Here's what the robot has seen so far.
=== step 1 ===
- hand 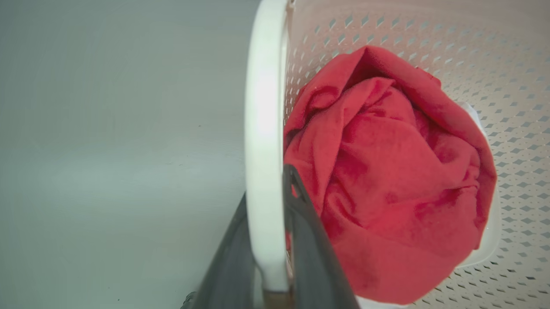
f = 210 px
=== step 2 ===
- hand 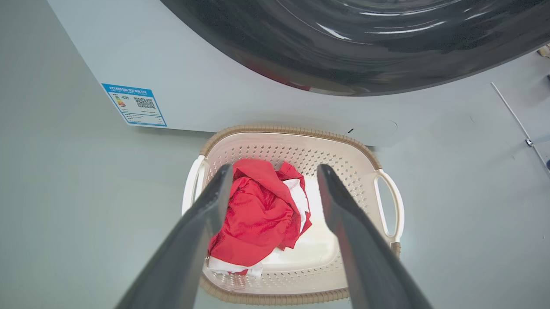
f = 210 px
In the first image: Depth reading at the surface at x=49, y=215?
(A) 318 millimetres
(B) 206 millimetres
(A) 318 millimetres
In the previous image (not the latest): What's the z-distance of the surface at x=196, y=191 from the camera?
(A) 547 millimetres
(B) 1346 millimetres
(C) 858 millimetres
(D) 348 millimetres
(D) 348 millimetres
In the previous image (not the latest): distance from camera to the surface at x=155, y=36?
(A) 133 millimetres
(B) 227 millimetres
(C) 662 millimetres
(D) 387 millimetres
(D) 387 millimetres
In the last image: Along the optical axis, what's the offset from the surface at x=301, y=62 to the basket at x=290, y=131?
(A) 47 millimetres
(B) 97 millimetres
(B) 97 millimetres
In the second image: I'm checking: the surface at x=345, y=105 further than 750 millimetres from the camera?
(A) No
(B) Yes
(A) No
